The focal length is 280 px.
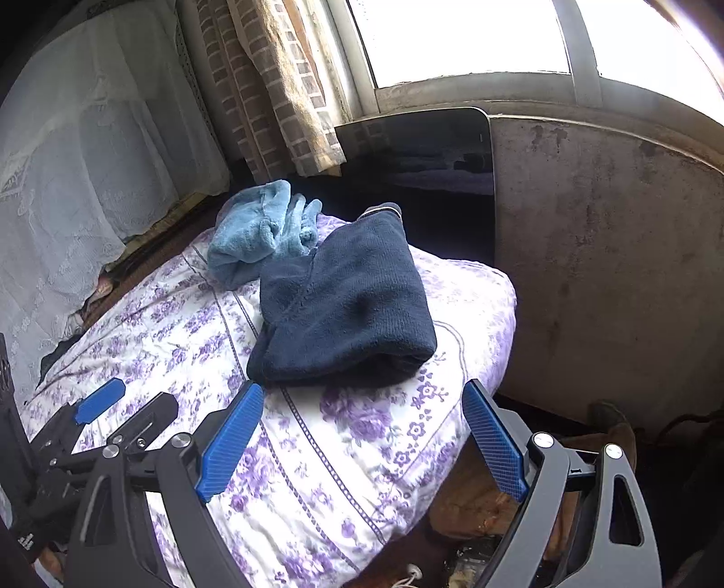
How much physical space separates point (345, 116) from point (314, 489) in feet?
2.276

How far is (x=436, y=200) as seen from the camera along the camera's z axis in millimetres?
552

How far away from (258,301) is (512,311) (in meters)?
0.313

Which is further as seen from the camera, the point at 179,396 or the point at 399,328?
the point at 179,396

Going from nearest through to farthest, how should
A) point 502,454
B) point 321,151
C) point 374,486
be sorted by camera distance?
1. point 502,454
2. point 374,486
3. point 321,151

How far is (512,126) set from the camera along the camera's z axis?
32.5cm

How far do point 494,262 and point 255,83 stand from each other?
629mm

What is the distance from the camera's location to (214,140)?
0.693 meters

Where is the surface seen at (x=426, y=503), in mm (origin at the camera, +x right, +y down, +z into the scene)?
(53, 167, 189)

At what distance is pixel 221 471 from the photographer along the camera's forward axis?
67 millimetres

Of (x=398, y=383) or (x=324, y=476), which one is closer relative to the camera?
(x=324, y=476)

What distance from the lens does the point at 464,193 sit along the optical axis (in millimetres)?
494

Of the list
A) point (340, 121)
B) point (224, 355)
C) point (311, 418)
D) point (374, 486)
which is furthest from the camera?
point (340, 121)

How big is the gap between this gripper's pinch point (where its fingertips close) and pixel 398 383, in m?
0.093

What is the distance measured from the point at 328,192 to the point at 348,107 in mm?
219

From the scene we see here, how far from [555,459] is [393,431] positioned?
0.143 meters

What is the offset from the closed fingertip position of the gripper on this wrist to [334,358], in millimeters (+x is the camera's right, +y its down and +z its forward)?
(-21, -1, 60)

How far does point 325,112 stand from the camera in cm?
41.8

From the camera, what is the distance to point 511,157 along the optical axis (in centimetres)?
36.6

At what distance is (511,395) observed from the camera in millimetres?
767

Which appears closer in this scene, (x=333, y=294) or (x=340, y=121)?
(x=333, y=294)

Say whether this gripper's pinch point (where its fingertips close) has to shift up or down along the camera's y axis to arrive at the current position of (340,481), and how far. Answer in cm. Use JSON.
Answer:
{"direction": "down", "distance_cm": 8.4}

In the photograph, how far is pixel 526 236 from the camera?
0.444 meters

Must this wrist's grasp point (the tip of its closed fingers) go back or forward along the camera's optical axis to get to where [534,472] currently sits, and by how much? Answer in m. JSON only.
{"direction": "back", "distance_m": 0.071}

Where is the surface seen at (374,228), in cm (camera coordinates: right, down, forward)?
(1.1, -7.9, 27.3)

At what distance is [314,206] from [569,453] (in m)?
0.464

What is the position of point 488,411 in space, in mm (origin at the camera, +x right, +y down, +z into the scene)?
(45, 38, 89)
